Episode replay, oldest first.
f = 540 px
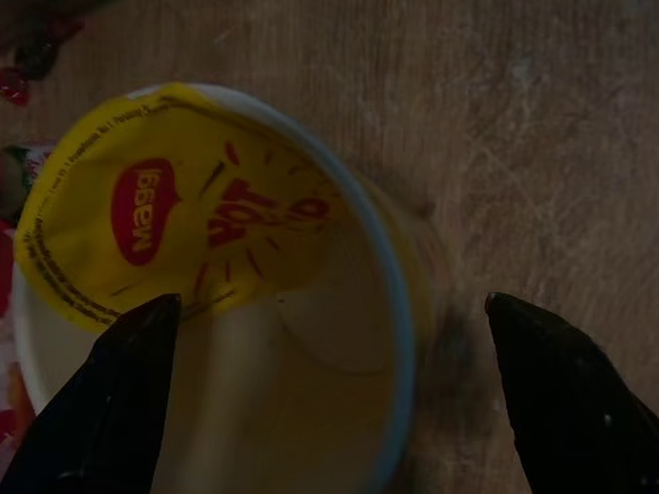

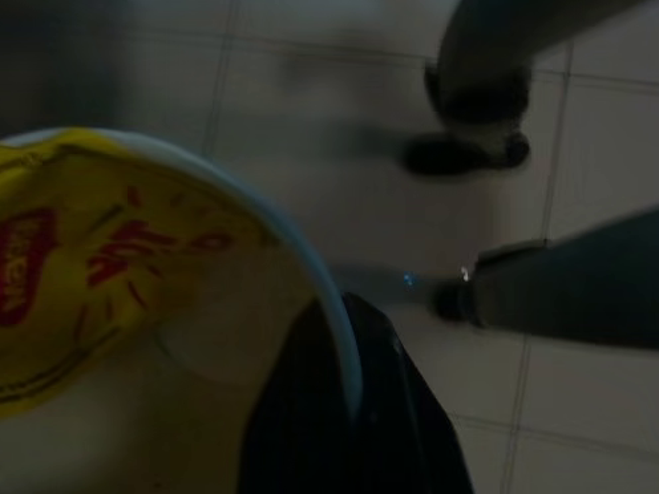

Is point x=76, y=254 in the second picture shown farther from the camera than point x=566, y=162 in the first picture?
No
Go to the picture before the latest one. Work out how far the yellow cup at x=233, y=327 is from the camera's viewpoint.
0.186 m
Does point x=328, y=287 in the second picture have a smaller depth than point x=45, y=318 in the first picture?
Yes
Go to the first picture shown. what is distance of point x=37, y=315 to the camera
0.126 m
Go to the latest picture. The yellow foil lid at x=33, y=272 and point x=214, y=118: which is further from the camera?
Point x=214, y=118
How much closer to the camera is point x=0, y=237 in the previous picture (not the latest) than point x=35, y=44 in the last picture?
0.658 m
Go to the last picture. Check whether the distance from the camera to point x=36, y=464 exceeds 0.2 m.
No
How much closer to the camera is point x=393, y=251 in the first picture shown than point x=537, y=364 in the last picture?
0.580 m
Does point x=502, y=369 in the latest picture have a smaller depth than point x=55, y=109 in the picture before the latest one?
No
